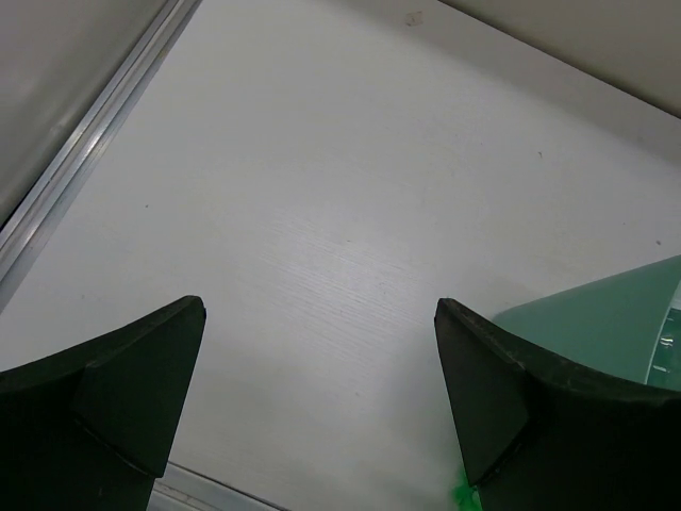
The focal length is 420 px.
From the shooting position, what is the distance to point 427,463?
0.46 m

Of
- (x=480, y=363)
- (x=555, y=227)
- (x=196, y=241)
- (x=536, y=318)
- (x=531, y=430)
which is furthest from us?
(x=555, y=227)

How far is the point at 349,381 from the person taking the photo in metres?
0.46

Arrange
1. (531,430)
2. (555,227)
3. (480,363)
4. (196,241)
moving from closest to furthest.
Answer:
(531,430) < (480,363) < (196,241) < (555,227)

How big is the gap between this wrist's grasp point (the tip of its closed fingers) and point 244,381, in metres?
0.33

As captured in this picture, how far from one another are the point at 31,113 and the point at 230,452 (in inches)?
16.66

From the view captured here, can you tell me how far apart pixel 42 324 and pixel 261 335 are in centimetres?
22.7

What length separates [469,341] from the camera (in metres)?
0.11

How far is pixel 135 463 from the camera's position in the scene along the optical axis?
0.10 m

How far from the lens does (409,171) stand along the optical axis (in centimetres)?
53.4

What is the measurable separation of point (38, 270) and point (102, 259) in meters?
0.07

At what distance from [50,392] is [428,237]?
1.573ft

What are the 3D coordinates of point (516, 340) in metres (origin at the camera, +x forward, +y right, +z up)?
(0.102, 0.045, -0.020)

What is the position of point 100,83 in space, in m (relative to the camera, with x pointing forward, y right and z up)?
(0.502, -0.282, 0.214)

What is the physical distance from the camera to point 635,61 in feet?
1.87

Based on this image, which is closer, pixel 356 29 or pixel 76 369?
pixel 76 369

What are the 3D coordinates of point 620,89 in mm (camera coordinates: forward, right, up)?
(619, 432, 254)

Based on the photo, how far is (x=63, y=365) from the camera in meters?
0.08

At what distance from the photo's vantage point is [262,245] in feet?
1.59

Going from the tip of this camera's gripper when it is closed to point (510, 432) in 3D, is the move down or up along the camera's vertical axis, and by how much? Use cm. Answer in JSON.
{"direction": "down", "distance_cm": 1.9}

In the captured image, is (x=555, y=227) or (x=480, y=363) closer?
(x=480, y=363)

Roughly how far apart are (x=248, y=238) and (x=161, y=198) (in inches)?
4.34

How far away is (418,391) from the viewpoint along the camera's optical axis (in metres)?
0.47

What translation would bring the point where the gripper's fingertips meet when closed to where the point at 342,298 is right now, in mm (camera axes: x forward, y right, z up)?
(336, 16, -28)

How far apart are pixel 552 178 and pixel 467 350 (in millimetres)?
540

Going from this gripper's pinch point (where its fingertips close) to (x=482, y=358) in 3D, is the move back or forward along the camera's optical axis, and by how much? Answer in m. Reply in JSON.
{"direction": "back", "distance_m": 0.047}

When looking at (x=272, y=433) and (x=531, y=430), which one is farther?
(x=272, y=433)
